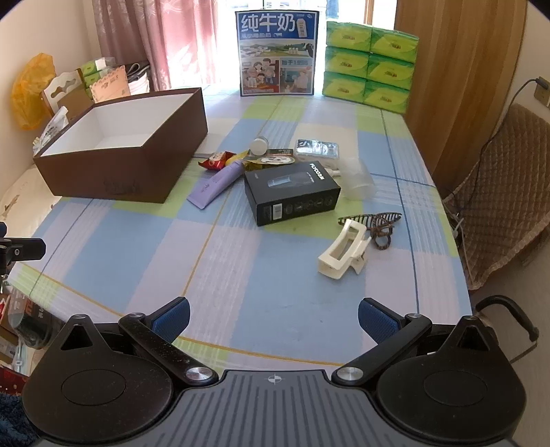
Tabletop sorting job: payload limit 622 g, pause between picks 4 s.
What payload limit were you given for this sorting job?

622 g

does the camera sit more than 480 millimeters from the dark patterned clip at pixel (376, 224)

no

Now determine: the surface at (208, 271) or the surface at (163, 94), which is farther from the camera? Reply in plain English.

The more distant is the surface at (163, 94).

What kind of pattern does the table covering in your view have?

It has a plaid pattern of wide bands in blue, white, green and yellow.

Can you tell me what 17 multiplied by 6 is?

17 multiplied by 6 is 102.

Tell me the distance from the camera to the surface at (351, 116). No need to be exact. Reply in plain English.

615 millimeters, roughly.

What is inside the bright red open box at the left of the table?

The open box at the left is dark brown rather than bright red, and it looks empty with a white interior.

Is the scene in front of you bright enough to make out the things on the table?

Yes, the scene is well lit and the things on the table are easy to make out.

